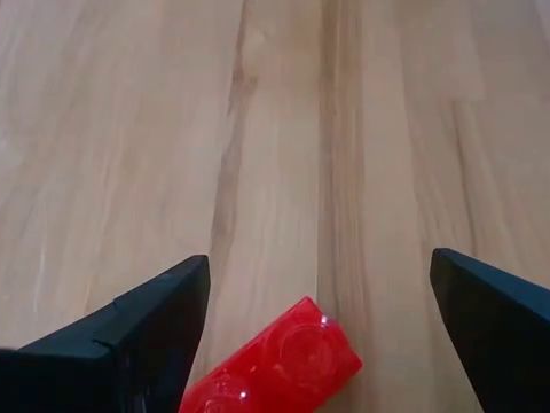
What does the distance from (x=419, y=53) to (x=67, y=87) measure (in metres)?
0.192

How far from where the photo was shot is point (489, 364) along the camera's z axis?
79 millimetres

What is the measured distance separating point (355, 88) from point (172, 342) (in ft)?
0.535

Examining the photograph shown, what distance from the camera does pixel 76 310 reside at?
0.471ft

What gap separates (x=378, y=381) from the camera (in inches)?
5.41

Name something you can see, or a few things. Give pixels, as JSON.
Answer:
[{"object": "red brick", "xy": [275, 367]}]

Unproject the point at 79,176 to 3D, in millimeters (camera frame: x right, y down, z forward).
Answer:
(-88, -14, 168)

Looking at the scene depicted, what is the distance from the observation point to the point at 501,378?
2.98 inches

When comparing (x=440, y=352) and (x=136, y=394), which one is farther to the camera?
(x=440, y=352)

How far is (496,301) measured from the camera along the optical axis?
2.99 inches

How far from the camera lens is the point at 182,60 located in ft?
0.658

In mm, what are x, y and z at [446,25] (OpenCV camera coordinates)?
(103, -109, 222)

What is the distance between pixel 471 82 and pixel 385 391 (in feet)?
0.551

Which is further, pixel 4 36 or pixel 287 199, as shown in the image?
pixel 4 36

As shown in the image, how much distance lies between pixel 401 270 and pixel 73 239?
139 millimetres

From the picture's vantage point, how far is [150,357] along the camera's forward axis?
71 mm

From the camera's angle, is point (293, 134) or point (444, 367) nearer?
point (444, 367)

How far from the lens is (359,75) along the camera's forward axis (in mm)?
202
